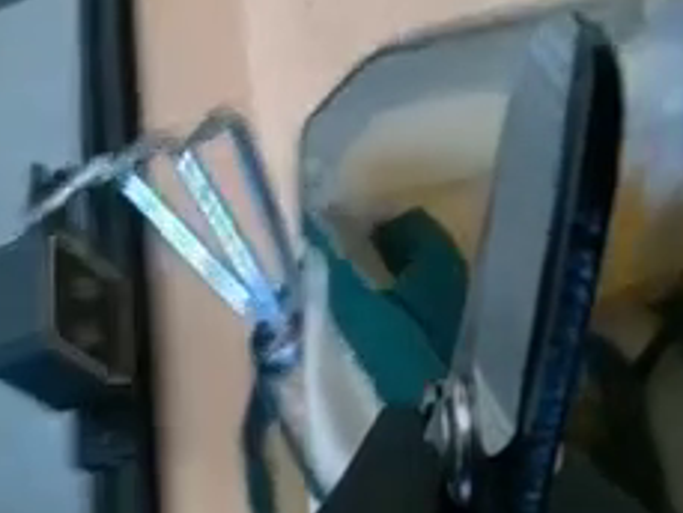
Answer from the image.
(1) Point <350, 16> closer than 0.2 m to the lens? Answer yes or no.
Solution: No.
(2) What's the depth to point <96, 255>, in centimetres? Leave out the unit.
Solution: 36.0
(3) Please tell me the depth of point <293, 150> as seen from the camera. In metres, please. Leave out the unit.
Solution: 0.368
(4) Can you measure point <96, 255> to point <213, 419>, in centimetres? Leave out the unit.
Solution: 8.0
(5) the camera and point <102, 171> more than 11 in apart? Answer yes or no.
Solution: Yes.
